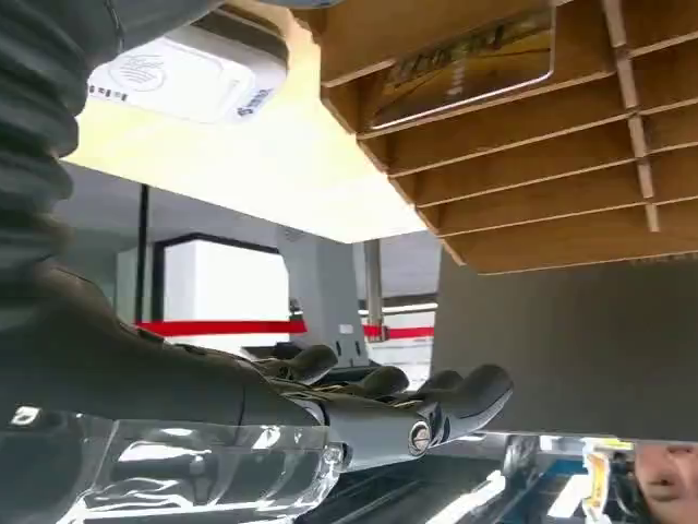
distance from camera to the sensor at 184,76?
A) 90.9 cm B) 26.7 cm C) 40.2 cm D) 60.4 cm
B
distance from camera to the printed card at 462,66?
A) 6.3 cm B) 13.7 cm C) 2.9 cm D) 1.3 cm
B
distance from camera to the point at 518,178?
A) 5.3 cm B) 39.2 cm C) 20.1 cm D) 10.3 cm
C
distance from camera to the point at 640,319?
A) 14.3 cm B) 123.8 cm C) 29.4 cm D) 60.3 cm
C
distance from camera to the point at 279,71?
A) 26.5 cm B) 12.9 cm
A
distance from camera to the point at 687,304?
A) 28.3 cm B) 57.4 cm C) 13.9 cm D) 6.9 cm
A
